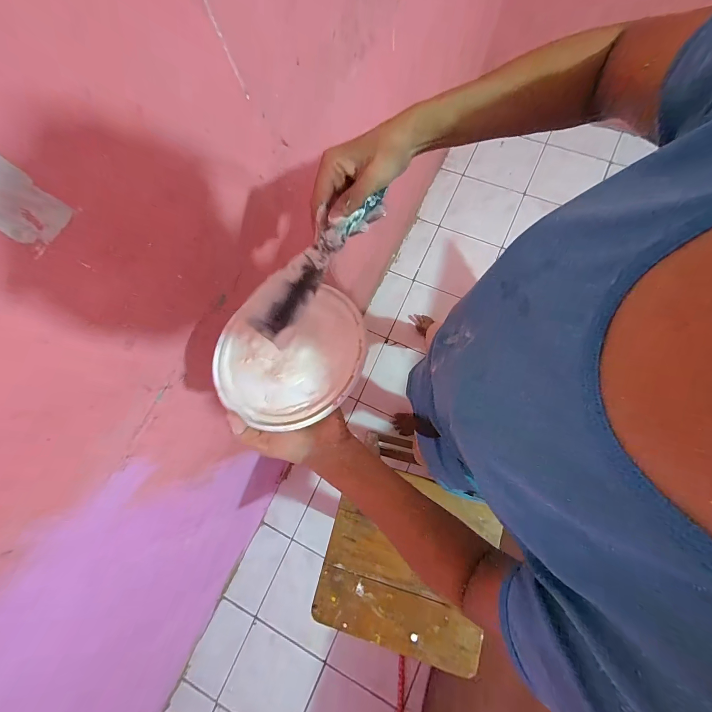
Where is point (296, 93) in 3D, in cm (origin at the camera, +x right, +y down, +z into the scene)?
(-9.2, -40.7, 49.7)

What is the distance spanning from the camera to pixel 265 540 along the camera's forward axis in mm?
1346

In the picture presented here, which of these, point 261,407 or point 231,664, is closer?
point 261,407

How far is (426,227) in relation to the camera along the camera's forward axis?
1.55 metres

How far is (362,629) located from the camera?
57.5 centimetres

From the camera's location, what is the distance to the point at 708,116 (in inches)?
7.29

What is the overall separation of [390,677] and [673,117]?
179.8 cm

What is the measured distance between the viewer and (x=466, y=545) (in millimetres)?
341

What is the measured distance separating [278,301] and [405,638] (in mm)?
639

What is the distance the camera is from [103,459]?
44.2cm

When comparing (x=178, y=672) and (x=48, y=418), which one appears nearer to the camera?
(x=48, y=418)

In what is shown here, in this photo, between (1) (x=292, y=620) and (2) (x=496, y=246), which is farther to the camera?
(2) (x=496, y=246)

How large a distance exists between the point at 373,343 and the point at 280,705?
1466 mm

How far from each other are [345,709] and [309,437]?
5.393 feet

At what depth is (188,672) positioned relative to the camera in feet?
4.19

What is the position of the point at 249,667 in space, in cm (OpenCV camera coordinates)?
(-41.4, 120.6, 124.5)

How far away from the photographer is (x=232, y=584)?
1.29 metres

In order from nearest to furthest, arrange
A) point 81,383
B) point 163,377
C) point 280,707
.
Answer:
point 81,383 → point 163,377 → point 280,707

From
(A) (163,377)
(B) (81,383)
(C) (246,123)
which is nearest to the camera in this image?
(B) (81,383)

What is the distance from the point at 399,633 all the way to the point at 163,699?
4.451 ft

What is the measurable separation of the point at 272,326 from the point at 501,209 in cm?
156.3

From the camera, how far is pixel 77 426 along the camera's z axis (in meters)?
0.40

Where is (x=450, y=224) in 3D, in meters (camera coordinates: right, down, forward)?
(0.451, -0.629, 1.534)
